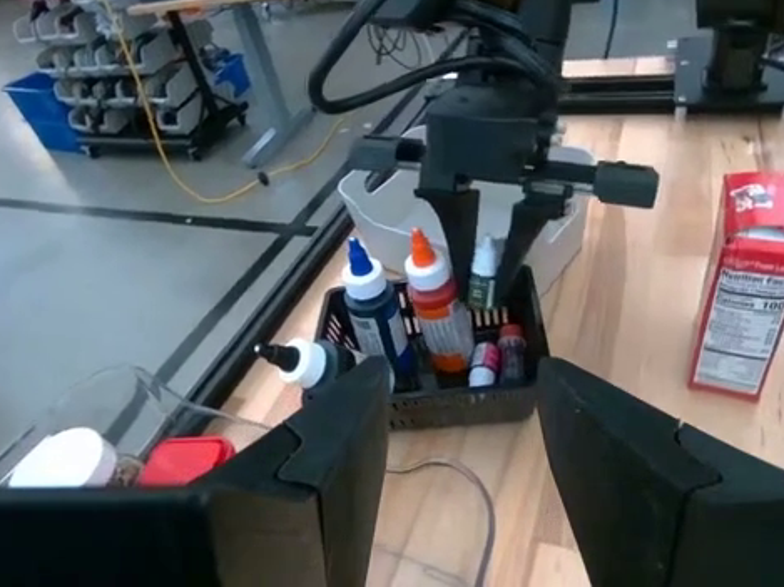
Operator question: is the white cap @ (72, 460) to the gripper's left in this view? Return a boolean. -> true
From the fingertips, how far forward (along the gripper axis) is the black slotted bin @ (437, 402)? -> Roughly 20.2 centimeters.
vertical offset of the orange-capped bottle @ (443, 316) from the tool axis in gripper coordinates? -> You'd move 8.3 centimeters down.
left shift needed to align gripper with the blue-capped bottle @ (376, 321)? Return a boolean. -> true
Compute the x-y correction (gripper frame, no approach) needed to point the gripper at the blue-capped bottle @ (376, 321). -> It's 3.8 centimeters left and 8.7 centimeters down.
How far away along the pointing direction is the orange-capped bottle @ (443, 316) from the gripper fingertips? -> It's 23.4 centimeters.
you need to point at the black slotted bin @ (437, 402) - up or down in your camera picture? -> Camera frame says down.
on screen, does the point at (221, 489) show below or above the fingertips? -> In the image, the point at (221, 489) is below the fingertips.
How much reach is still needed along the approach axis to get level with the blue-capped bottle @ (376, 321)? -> 23.4 centimeters forward.
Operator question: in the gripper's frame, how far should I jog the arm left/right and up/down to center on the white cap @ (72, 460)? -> Move the gripper 17.6 centimeters left and 10.9 centimeters down.
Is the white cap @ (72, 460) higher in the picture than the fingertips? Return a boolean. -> False.
